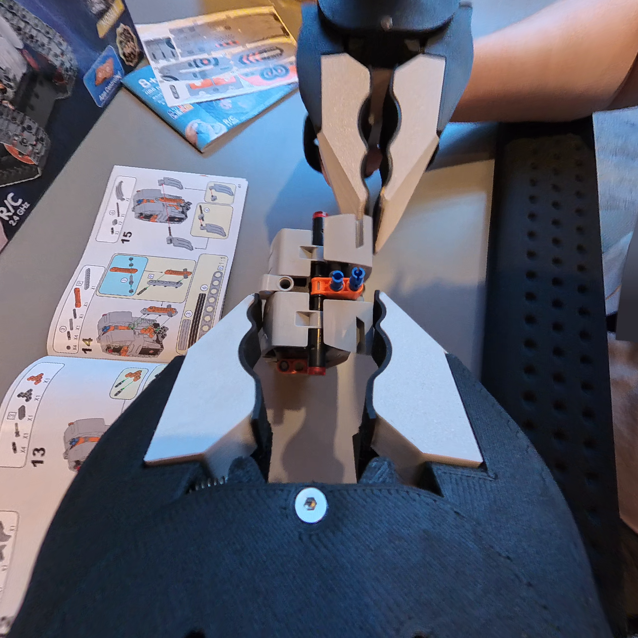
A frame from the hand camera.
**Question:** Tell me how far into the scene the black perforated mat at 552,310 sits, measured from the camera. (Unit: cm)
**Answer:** 23 cm.

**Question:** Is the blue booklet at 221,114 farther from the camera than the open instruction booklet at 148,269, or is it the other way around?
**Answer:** The blue booklet.

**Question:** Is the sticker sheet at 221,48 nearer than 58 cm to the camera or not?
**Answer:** Yes.

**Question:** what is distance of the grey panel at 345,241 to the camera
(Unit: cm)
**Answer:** 12 cm.

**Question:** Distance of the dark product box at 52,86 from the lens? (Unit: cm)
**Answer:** 22 cm.

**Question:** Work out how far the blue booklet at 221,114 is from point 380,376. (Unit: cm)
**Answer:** 33 cm.

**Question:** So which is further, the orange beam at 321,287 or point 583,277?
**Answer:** Point 583,277.

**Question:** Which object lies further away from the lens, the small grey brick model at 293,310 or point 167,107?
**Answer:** Point 167,107.

